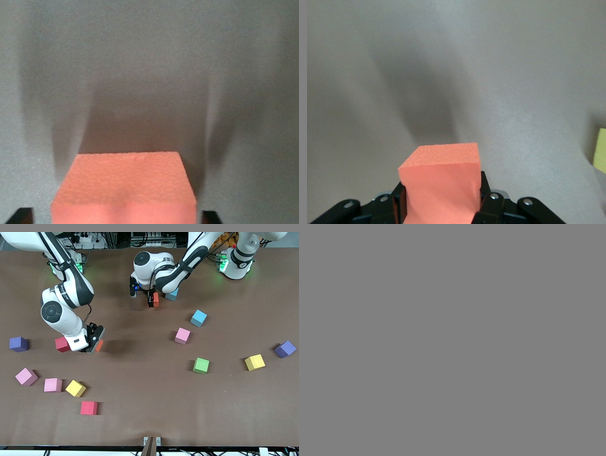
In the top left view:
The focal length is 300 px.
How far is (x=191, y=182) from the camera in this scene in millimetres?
180

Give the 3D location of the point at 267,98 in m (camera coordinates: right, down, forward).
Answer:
(0.067, -0.008, 0.172)

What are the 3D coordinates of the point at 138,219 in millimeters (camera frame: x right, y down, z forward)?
(-5, 43, 119)

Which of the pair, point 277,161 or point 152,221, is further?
point 277,161

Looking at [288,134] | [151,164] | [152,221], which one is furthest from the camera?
[288,134]

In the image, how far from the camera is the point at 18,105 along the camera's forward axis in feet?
0.532

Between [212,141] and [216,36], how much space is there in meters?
0.060

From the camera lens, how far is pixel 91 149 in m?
0.170

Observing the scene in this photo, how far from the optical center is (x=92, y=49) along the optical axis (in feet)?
0.517

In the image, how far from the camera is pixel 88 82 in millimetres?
161

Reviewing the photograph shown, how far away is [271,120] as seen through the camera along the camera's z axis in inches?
6.89

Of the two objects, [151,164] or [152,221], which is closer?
[152,221]

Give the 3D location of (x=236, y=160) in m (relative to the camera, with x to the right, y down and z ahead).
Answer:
(0.051, 0.029, 0.179)

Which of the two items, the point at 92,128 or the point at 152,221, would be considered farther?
the point at 92,128

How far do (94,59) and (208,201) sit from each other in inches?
4.28

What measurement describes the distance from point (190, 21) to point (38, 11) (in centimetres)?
7.9

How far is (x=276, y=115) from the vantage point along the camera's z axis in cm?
17.5

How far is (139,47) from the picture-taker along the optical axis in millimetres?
159

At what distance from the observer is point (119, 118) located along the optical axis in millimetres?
167

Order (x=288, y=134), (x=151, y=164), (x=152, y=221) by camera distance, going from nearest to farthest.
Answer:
1. (x=152, y=221)
2. (x=151, y=164)
3. (x=288, y=134)

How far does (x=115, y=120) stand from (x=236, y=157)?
7.5 cm

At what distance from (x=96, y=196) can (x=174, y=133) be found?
0.216 ft

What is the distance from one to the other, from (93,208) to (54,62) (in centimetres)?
8.2
